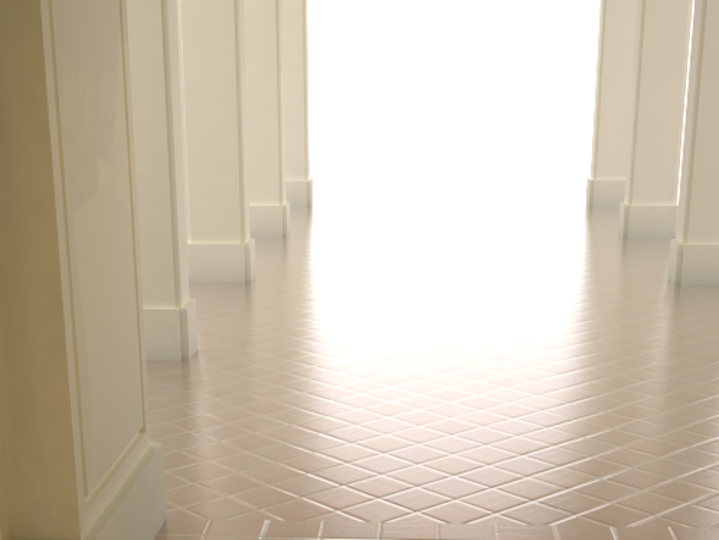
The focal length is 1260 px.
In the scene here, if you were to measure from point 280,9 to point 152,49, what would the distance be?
7805mm

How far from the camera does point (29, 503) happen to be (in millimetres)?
5069

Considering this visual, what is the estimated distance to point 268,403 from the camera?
892cm

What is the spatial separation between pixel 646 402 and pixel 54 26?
214 inches

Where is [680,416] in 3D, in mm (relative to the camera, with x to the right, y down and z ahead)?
(2177, 994, 8563)

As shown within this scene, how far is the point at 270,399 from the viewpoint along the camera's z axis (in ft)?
29.7

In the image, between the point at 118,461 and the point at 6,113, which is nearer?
the point at 6,113

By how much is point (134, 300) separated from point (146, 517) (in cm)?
107

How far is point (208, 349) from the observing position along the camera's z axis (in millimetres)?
10700

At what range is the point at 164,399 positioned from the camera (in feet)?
29.7

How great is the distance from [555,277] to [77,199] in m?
9.75

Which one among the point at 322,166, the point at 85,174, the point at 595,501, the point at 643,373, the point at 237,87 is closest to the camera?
the point at 85,174

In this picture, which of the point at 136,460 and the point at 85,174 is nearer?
the point at 85,174

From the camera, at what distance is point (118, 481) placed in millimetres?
5761

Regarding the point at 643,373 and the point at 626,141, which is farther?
the point at 626,141

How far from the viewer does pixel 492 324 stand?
1170cm

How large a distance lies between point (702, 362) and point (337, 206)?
39.2ft

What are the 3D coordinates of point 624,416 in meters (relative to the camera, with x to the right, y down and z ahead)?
(1.80, 0.99, 8.56)

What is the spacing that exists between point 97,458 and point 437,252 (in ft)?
36.5

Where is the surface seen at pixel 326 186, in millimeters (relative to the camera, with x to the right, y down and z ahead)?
(-651, -1580, 25145)

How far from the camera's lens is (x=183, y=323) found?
10.3 m

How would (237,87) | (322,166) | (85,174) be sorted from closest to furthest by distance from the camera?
(85,174)
(237,87)
(322,166)

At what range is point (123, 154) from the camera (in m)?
6.00
